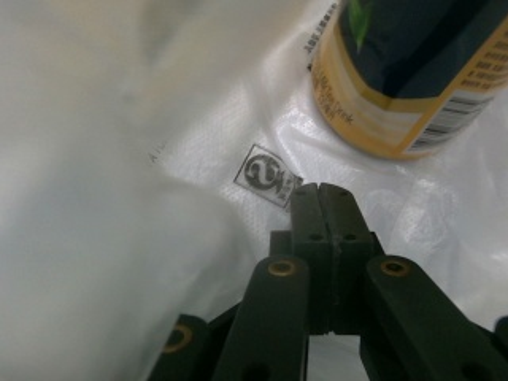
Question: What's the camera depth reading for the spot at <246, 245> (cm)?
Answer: 12.8 cm

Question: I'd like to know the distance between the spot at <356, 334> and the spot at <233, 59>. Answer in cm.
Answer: 11.9 cm

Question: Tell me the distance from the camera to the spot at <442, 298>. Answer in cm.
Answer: 5.8 cm

